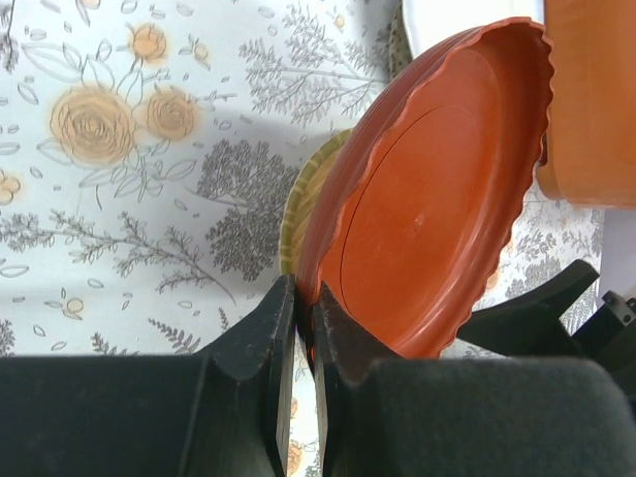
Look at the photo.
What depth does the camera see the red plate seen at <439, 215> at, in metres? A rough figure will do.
Maybe 0.20 m.
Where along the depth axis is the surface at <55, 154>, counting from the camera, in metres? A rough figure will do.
I'd estimate 0.19 m.
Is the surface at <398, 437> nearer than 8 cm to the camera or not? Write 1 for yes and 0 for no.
1
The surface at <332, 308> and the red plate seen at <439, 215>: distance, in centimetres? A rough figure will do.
Looks like 11 cm.
